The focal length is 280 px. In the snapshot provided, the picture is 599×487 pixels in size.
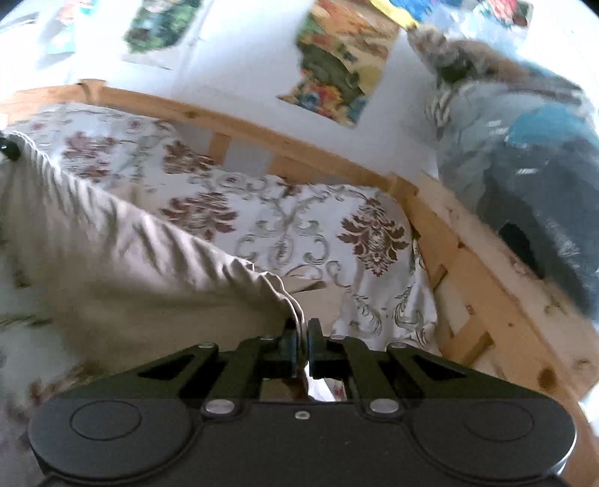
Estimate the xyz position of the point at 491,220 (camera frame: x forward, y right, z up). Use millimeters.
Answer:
(364, 295, 60)

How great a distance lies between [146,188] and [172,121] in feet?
0.924

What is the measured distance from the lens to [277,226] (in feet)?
1.906

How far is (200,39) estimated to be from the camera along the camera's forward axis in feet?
2.006

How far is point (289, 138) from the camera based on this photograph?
0.715m

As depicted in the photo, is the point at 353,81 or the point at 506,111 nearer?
the point at 506,111

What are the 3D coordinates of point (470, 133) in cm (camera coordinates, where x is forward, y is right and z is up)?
(39.9, 30.0, 22.5)

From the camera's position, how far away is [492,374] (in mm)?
317

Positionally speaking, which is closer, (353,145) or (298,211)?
(298,211)

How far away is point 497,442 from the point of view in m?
0.036

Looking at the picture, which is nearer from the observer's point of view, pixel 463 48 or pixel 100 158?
pixel 463 48

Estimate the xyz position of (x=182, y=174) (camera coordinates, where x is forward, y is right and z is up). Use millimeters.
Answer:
(645, -310, 216)

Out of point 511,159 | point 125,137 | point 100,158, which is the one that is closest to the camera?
point 511,159

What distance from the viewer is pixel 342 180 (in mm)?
764

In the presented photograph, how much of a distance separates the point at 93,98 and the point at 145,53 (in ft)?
0.740

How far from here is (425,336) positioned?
1.283 feet

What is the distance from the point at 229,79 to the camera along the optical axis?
26.96 inches

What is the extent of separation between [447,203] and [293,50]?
599 millimetres

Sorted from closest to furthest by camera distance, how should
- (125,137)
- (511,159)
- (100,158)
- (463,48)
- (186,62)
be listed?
1. (511,159)
2. (463,48)
3. (100,158)
4. (125,137)
5. (186,62)

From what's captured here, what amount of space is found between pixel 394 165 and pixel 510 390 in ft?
2.787

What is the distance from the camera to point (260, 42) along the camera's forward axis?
0.629m

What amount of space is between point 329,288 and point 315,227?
0.160 meters

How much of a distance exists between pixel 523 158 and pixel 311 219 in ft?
1.415
